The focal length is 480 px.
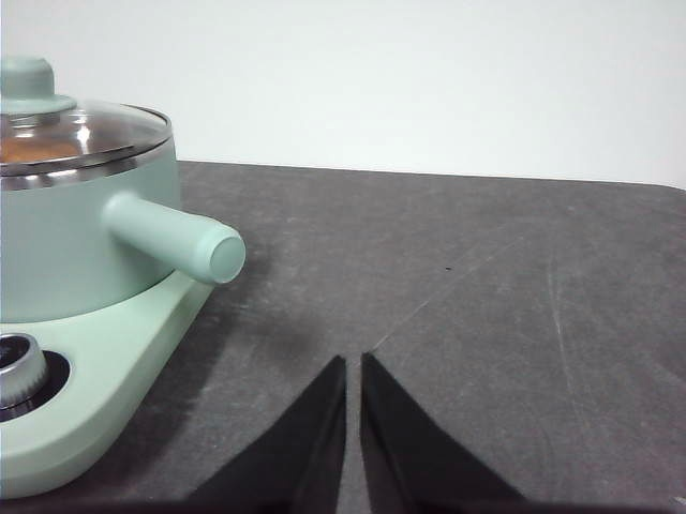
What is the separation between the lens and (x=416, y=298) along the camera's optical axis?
41.4 centimetres

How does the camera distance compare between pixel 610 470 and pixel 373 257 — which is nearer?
pixel 610 470

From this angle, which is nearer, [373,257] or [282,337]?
[282,337]

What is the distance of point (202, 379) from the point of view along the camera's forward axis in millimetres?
319

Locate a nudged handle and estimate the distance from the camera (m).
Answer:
(173, 237), 0.243 m

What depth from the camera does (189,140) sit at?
2.357ft

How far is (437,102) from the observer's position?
0.659 meters

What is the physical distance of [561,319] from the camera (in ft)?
1.282

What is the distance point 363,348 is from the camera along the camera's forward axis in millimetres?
353

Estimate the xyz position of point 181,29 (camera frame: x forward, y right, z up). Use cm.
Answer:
(64.5, -22.5, 30.0)

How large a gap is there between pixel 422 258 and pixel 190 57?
0.439 m

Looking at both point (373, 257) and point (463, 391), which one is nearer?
point (463, 391)

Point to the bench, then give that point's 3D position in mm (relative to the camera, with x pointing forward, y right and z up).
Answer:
(482, 280), at (444, 121, -23)

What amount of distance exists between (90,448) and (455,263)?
0.341 m

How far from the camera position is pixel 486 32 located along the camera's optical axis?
61.4 centimetres

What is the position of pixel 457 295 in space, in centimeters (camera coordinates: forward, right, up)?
(42.0, 9.2, -3.5)

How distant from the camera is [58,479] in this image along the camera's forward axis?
0.219 meters

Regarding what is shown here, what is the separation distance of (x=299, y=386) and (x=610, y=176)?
22.68 inches

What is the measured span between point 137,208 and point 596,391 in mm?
306
